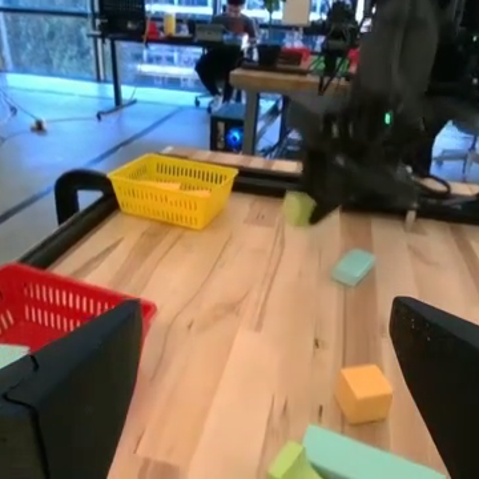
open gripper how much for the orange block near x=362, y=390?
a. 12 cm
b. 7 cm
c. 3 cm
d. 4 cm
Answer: d
